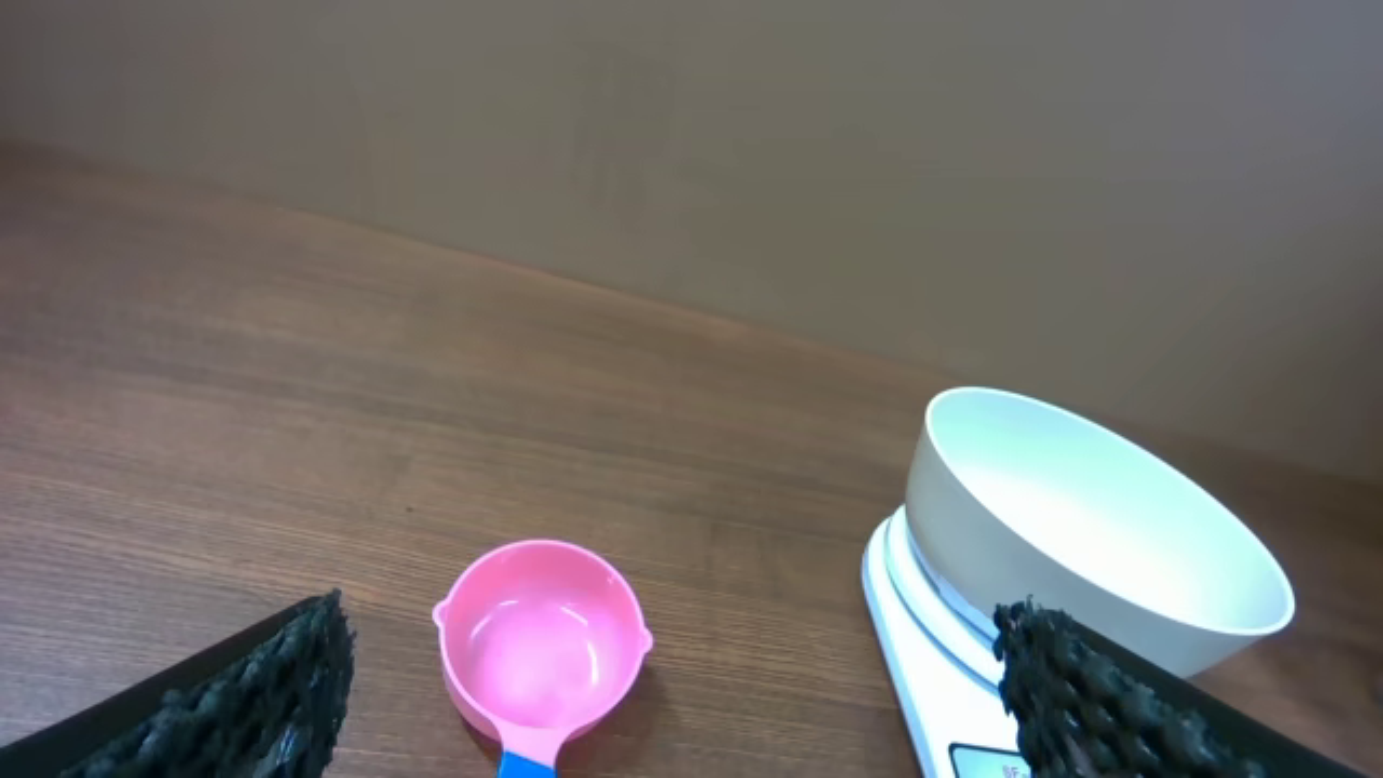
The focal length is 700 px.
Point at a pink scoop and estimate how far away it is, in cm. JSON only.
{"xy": [541, 645], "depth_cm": 27.7}
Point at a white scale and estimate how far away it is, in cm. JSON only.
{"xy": [919, 647], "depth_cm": 31.8}
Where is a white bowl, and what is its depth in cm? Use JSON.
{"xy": [1092, 530], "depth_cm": 38.6}
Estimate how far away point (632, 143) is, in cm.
55.9
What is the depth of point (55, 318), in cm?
37.1
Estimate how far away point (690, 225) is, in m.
0.593
